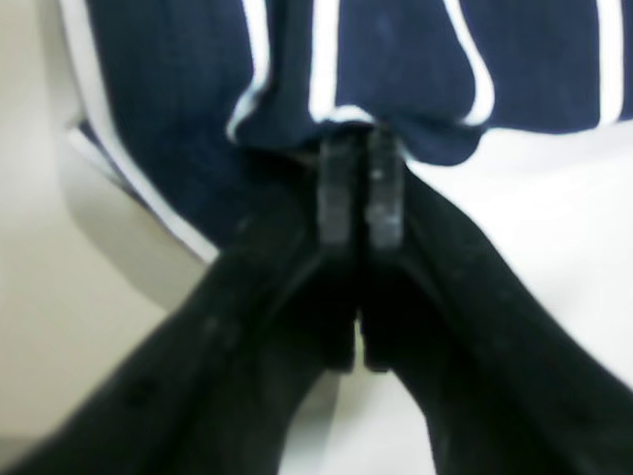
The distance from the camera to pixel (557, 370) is 2.4 inches.
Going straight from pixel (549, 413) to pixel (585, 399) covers 0.2 inches.
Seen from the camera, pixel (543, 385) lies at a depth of 2.3 inches.
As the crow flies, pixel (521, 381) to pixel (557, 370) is 0.2 inches.
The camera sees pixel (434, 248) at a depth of 3.2 inches.
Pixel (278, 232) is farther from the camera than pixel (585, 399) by 1.2 inches.
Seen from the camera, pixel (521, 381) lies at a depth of 2.3 inches.
